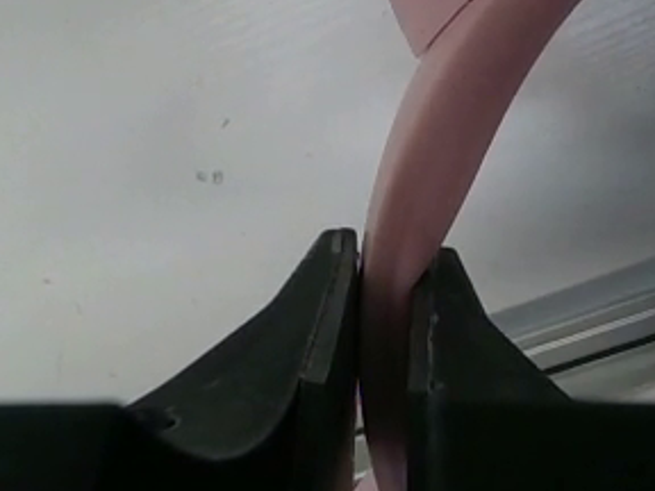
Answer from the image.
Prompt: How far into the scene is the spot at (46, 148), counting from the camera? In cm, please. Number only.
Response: 28.7

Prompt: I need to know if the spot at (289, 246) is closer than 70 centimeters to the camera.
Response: Yes.

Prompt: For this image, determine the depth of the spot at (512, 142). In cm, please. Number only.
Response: 25.4

